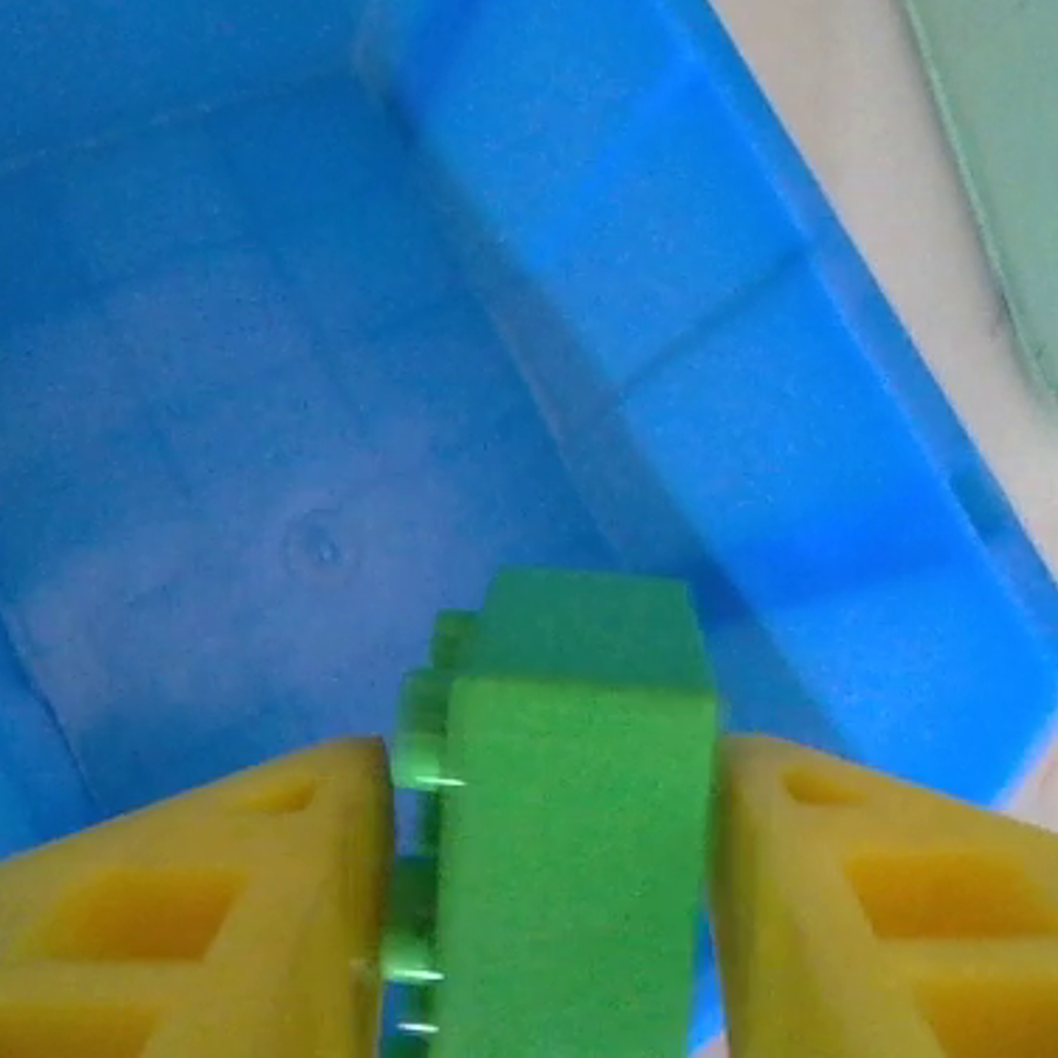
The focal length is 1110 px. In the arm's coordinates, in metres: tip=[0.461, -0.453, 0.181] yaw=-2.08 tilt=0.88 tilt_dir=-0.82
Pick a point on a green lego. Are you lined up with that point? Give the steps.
Green lego: pixel (558, 735)
Where the gripper would land if it went straight down: (548, 792)
Offset right in the picture: about -0.006 m
Offset up in the picture: about 0.004 m
Picture right, in the arm's axes = (cos(yaw), sin(yaw)) = (cos(-2.08), sin(-2.08)) = (-0.487, -0.873)
Picture up, in the arm's axes = (-sin(yaw), cos(yaw)) = (0.873, -0.487)
Move = offset right * picture right + offset up * picture up = -0.006 * (-0.487, -0.873) + 0.004 * (0.873, -0.487) = (0.006, 0.003) m
New position = tip + move = (0.461, -0.453) + (0.006, 0.003) = (0.467, -0.450) m
Distance to move = sqrt(0.006^2 + 0.003^2) = 0.007 m
Lined up (within 0.02 m)? 0.007 < 0.02, so yes
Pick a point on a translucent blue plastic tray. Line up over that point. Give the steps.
Translucent blue plastic tray: pixel (226, 206)
Where the gripper would land if it went straight down: (548, 792)
Offset right in the picture: about -0.027 m
Offset up in the picture: about 0.133 m
Picture right, in the arm's axes = (cos(yaw), sin(yaw)) = (cos(-2.08), sin(-2.08)) = (-0.487, -0.873)
Picture up, in the arm's axes = (-sin(yaw), cos(yaw)) = (0.873, -0.487)
Move = offset right * picture right + offset up * picture up = -0.027 * (-0.487, -0.873) + 0.133 * (0.873, -0.487) = (0.129, -0.041) m
New position = tip + move = (0.461, -0.453) + (0.129, -0.041) = (0.590, -0.494) m
Distance to move = sqrt(0.129^2 + (-0.041)^2) = 0.135 m
Lined up before the move (within 0.02 m)? 0.135 >= 0.02, so no
